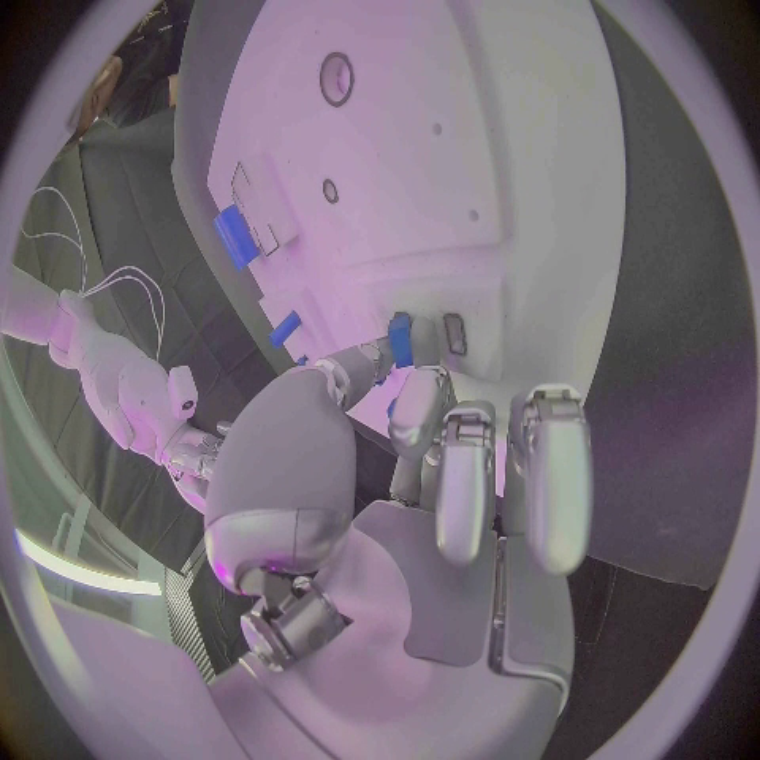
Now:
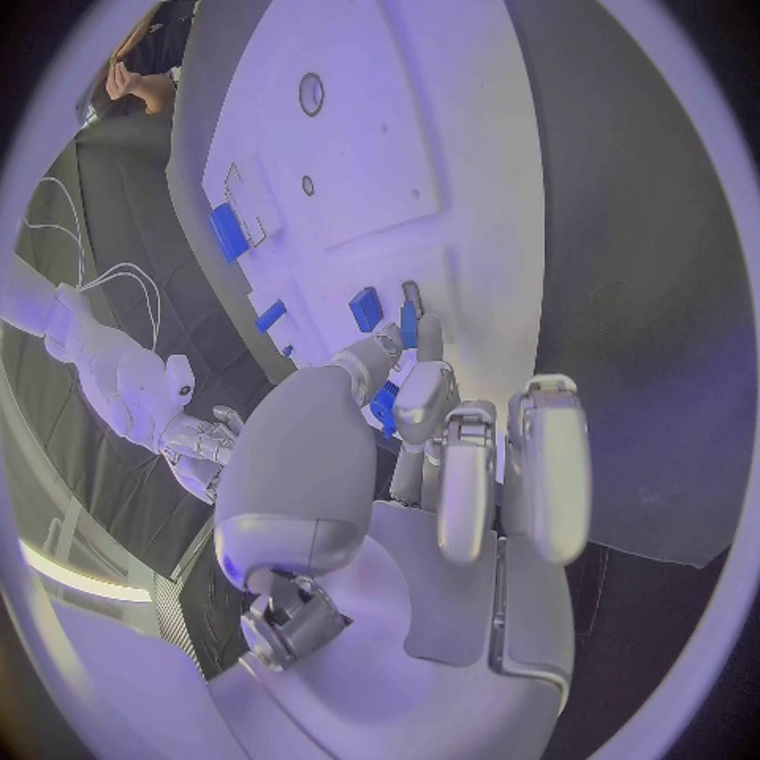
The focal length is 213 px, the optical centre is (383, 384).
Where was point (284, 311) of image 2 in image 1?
[299, 323]
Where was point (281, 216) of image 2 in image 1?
[296, 222]
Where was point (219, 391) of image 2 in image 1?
[229, 389]
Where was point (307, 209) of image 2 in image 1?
[329, 218]
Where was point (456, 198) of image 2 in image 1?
[521, 226]
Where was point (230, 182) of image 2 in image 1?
[237, 184]
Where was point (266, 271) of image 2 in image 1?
[280, 280]
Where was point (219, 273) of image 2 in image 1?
[228, 275]
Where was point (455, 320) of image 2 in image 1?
[502, 359]
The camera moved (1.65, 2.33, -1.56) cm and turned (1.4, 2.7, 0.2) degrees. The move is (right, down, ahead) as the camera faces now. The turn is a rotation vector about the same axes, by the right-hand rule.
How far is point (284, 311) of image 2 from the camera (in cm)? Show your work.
Match in image 1: (299, 323)
Lens distortion: too large to triangulate
Depth by eye ≈ 24.3 cm
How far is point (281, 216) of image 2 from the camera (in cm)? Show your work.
Match in image 1: (296, 222)
Lens distortion: too large to triangulate
Depth by eye ≈ 16.2 cm
